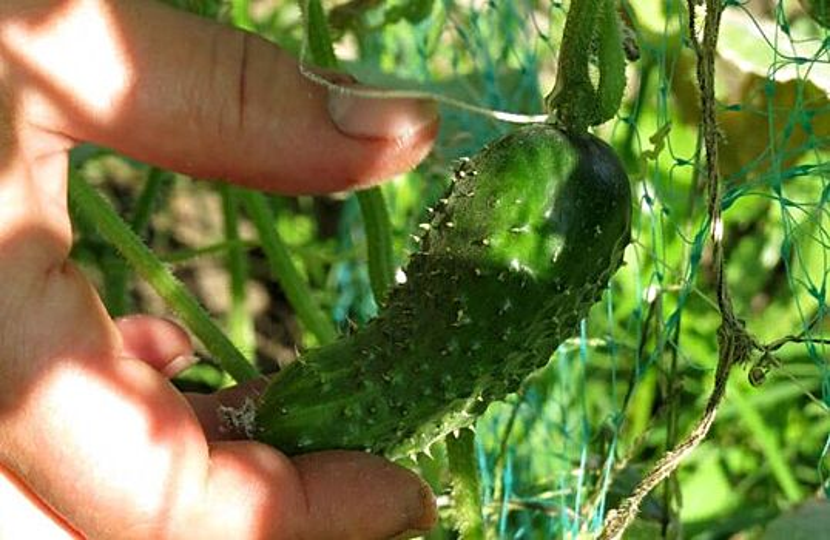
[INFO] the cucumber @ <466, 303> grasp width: 25 millimetres
